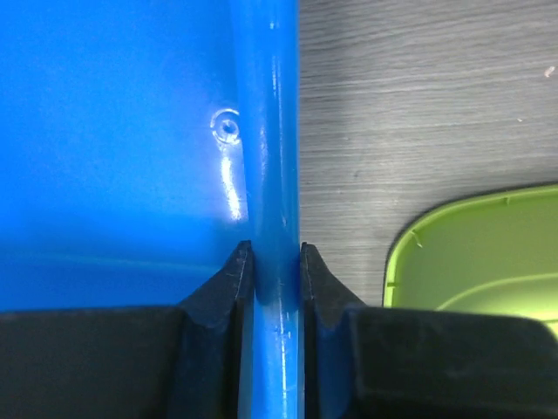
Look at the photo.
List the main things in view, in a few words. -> Blue container, green container, black gripper fingers, grey surface
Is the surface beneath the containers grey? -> Yes, the surface beneath them is grey.
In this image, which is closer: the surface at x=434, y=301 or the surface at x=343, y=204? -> The surface at x=434, y=301
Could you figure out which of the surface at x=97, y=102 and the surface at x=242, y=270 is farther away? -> The surface at x=97, y=102
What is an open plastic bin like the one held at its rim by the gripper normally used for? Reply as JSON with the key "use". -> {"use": "holding or storing items"}
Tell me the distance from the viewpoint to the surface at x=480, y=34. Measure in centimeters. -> ~19 cm
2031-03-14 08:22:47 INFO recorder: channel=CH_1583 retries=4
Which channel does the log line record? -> CH_1583
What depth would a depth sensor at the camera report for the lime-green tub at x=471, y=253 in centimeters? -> ~20 cm
